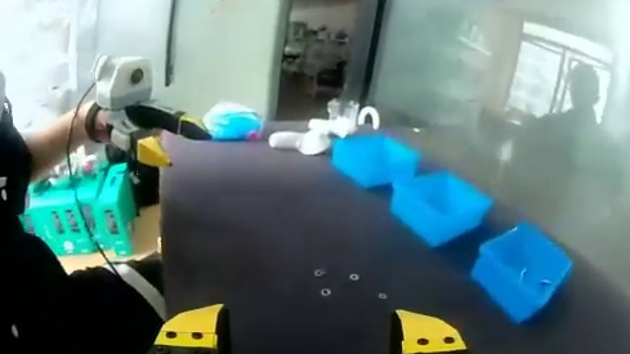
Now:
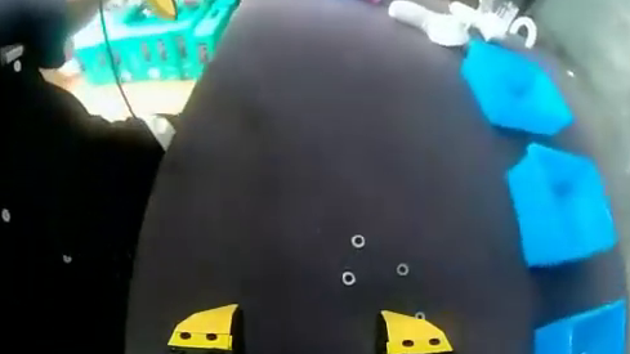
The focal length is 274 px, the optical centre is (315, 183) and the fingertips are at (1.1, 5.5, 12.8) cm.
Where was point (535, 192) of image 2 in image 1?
[415, 208]
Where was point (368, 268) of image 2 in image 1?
[337, 282]
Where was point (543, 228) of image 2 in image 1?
[433, 224]
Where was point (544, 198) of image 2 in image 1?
[424, 209]
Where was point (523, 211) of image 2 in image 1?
[413, 222]
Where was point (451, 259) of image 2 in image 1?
[380, 262]
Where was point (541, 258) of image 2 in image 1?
[442, 238]
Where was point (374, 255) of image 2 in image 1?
[333, 275]
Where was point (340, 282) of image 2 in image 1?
[321, 295]
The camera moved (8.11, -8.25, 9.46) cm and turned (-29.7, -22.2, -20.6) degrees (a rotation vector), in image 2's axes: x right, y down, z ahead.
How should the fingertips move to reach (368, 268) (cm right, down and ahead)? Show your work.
Same point in image 1: (337, 282)
Lens distortion: small
Corrected for the turn = (337, 282) rotated by (29.7, 22.2, 20.6) degrees = (435, 161)
Shift in y = 161 − 268 = -107 px
Pixels from centre = 161 − 183 = -22 px
Depth = (focal length × move down − pixels from centre × move ahead) ÷ shift = (274 × (-8.25) − (-22) × 9.46) ÷ (-107) = (-2260.5 − (-208.12)) ÷ (-107) = -2052.38 ÷ (-107) = 19.2 cm
Right of the camera ≈ 3.9 cm
Down from the camera ≈ 6.2 cm
Offset = (right, down, depth) − fingertips = (3.9, 6.2, 19.2) − (1.1, 5.5, 12.8) = (2.8, 0.7, 6.4) cm
Between the fingers? no
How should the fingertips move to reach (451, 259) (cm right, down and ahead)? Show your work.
Same point in image 1: (380, 262)
Lens distortion: noticeable, but triangulation still works here
Corrected for the turn = (380, 262) rotated by (29.7, 22.2, 20.6) degrees = (493, 161)
Shift in y = 161 − 259 = -98 px
Pixels from centre = 161 − 183 = -22 px
Depth = (focal length × move down − pixels from centre × move ahead) ÷ shift = (274 × (-8.25) − (-22) × 9.46) ÷ (-98) = (-2260.5 − (-208.12)) ÷ (-98) = -2052.38 ÷ (-98) = 20.9 cm
Right of the camera ≈ 11.7 cm
Down from the camera ≈ 6.5 cm
Offset = (right, down, depth) − fingertips = (11.7, 6.5, 20.9) − (1.1, 5.5, 12.8) = (10.6, 1.0, 8.1) cm
Between the fingers? no
